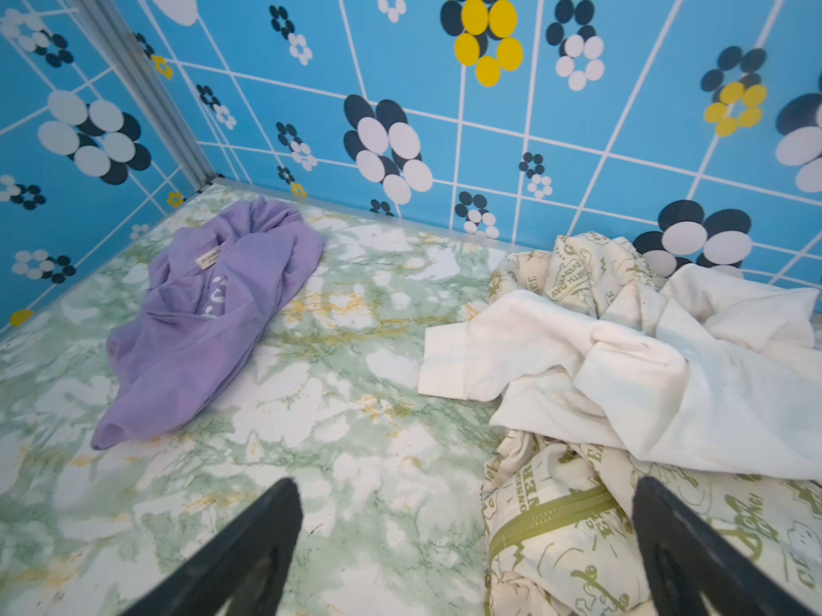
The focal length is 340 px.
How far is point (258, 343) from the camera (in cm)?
47.0
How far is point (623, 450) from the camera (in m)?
0.28
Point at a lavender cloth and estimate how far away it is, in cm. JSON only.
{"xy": [179, 353], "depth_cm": 39.8}
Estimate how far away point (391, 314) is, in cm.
49.5
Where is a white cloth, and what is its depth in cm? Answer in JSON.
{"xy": [720, 392], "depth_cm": 28.7}
